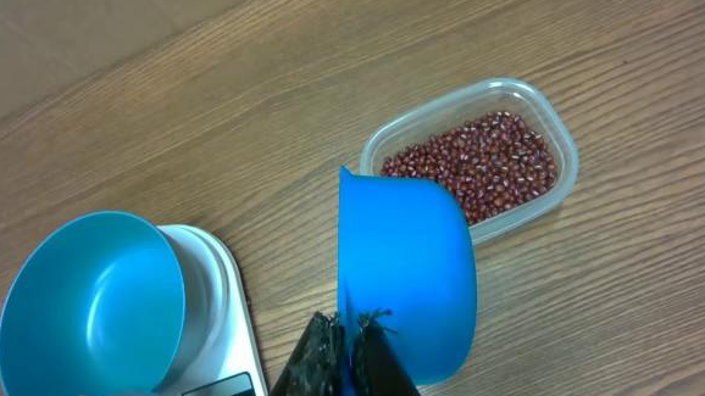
### Tell me the distance from the camera to the spot at pixel (x=698, y=50). Answer in m. Digits only.
0.365

### Tell me the distance from the camera to the spot at pixel (x=253, y=218). Answer in m. Digits only.
0.414

### Tell me the distance from the camera to the spot at pixel (x=334, y=347). Answer in m. Digits only.
0.075

